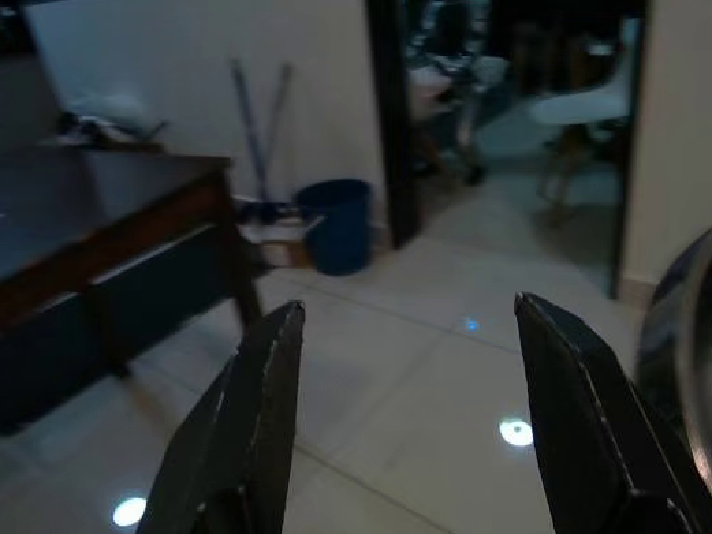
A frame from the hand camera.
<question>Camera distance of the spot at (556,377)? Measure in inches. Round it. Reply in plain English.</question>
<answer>That's 3 inches.</answer>
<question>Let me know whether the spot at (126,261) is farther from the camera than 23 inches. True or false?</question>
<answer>True.</answer>
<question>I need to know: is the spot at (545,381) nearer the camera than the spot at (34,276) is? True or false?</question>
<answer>True.</answer>
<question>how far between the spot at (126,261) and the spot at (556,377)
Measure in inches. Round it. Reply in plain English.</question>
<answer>Close to 32 inches.</answer>
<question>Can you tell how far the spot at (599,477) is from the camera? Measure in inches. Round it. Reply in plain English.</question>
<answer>The camera is 3 inches from the spot at (599,477).</answer>
